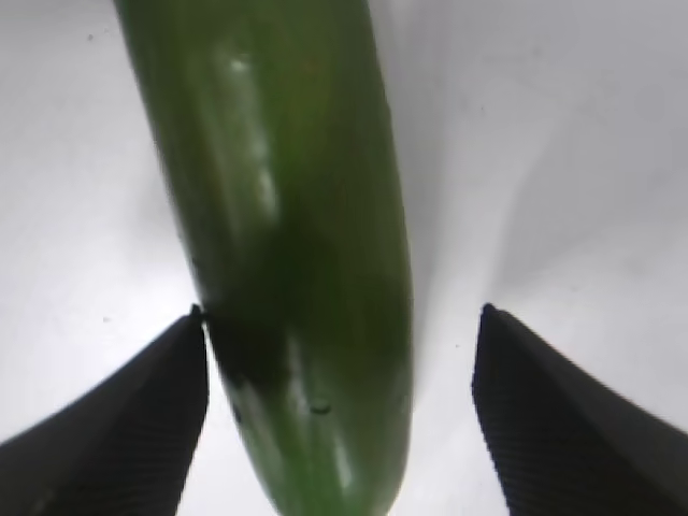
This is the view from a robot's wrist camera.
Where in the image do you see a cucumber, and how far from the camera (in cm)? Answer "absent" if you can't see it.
(x=290, y=215), 9.4 centimetres
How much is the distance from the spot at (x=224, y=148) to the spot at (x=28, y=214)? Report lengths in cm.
About 7.8 centimetres apart.
